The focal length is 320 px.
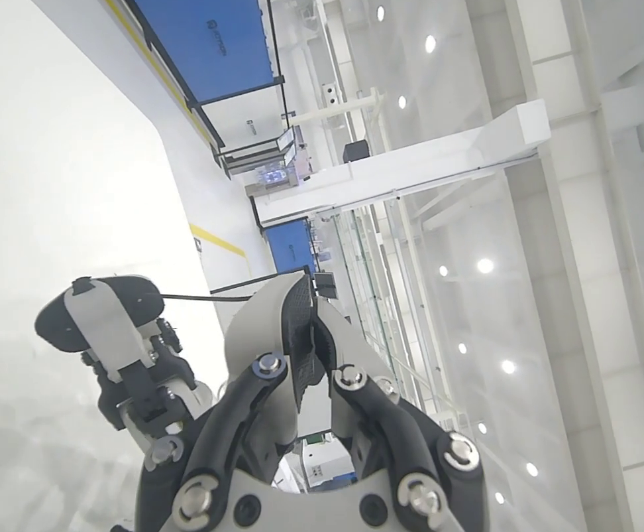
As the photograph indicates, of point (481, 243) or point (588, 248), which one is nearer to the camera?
point (588, 248)

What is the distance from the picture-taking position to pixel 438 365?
4.663 metres

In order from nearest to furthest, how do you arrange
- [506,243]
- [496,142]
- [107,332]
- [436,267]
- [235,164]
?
[107,332]
[496,142]
[506,243]
[235,164]
[436,267]

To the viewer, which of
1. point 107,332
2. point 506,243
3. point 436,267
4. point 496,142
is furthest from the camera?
point 436,267

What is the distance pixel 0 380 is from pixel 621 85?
3.109 m

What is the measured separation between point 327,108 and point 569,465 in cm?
474.5

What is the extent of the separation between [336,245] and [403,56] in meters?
2.526

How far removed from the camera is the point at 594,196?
2104 mm

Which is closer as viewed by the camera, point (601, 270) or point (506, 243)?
point (601, 270)

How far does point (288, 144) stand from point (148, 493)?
3805mm

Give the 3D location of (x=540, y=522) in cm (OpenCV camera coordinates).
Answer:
(247.5, 285.3, 314.2)

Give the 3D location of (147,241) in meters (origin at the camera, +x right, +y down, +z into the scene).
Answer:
(-0.279, -0.039, 0.484)

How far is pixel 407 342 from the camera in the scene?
503.6cm

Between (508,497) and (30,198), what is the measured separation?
5185mm

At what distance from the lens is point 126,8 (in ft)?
6.396

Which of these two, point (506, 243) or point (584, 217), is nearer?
point (584, 217)

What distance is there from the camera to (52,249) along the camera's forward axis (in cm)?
28.9

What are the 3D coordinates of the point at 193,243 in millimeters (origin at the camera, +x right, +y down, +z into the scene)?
(-285, -48, 677)

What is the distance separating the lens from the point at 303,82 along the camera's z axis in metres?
4.320

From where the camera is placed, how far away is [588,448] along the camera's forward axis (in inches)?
100.41

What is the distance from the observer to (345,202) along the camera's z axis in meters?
3.431

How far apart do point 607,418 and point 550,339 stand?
2.536 ft

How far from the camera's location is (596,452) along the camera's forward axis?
8.118ft
